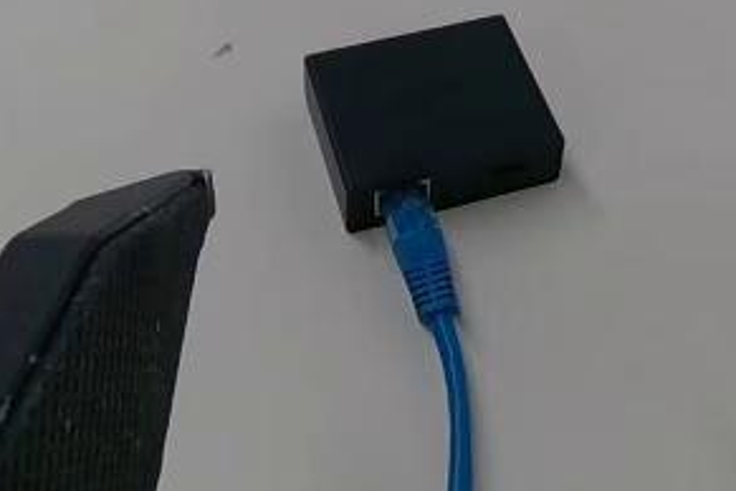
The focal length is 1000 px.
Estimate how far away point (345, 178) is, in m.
0.228
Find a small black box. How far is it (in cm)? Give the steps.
Position in the image: (443, 110)
Opposite edges: (321, 146), (539, 91)
Span in pixels = √((539 − 321)² + (146 − 91)²) = 225 px
Physical span ≈ 5.5 cm
Depth = focal length × physical span ÷ span in pixels = 1000 × 5.5 ÷ 225 = 24.4 cm
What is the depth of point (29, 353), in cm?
6.5
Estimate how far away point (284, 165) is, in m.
0.250
